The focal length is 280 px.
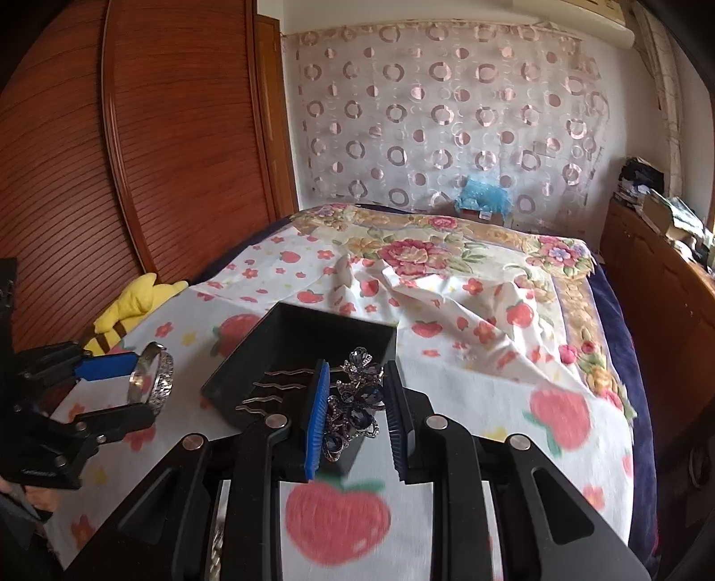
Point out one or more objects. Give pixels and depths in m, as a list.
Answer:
- jewelled hair comb (358, 398): 0.115 m

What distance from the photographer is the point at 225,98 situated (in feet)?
2.623

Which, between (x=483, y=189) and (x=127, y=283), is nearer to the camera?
(x=127, y=283)

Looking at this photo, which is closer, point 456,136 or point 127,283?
point 127,283

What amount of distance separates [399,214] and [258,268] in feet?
2.496

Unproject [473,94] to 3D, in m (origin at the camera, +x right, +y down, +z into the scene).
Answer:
(0.757, -1.335, 1.283)

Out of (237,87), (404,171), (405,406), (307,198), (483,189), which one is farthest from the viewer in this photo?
(307,198)

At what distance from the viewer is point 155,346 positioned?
0.152m

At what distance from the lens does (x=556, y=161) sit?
1.267 metres

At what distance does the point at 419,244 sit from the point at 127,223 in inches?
42.91

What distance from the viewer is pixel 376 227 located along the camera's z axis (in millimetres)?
1233

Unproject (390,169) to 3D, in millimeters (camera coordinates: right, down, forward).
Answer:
(252, -959, 1836)

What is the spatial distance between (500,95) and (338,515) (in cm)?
203.5

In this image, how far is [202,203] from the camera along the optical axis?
88.7 cm

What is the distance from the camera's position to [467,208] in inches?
64.82

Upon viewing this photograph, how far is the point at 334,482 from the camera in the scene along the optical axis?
18.1 centimetres

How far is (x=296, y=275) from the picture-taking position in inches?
35.53

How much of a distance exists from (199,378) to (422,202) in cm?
193.9
